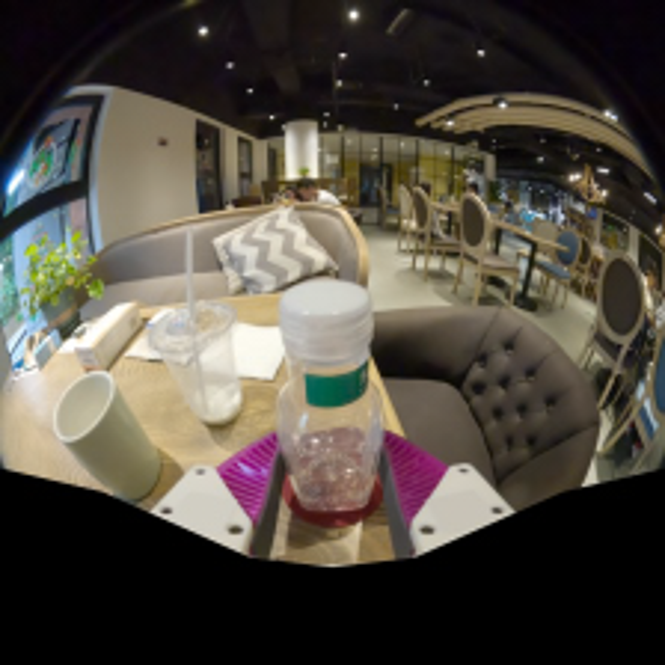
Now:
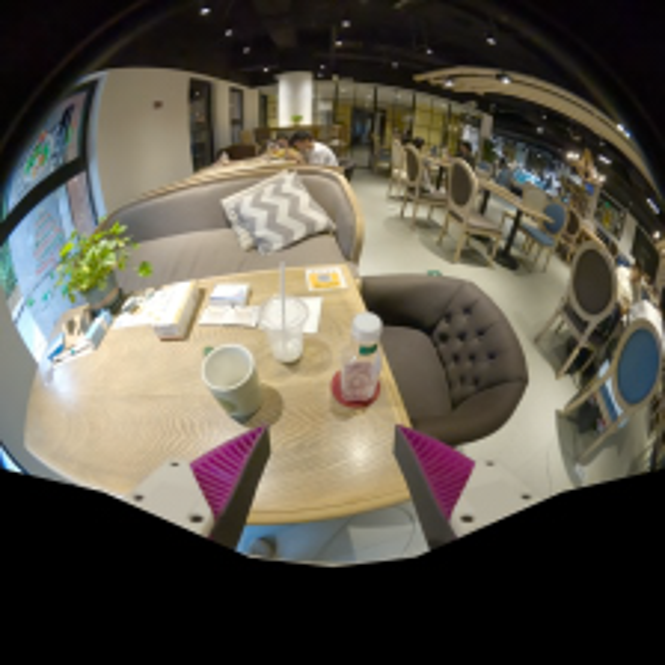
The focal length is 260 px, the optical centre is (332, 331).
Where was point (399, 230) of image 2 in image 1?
[411, 282]
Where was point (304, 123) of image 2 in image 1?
[311, 176]
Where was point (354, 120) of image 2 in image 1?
[362, 177]
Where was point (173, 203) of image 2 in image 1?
[165, 241]
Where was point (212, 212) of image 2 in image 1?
[203, 253]
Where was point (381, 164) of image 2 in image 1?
[390, 220]
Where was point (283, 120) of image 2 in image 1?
[290, 173]
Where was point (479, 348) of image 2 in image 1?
[531, 394]
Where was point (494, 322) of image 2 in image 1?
[547, 354]
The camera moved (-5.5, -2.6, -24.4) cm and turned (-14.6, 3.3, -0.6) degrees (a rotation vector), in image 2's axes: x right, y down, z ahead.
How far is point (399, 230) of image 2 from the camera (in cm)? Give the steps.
In image 1: (411, 282)
Lens distortion: too large to triangulate
Estimated depth ≈ 272.3 cm
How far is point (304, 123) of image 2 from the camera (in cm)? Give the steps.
In image 1: (311, 176)
Lens distortion: too large to triangulate
Estimated depth ≈ 361.0 cm
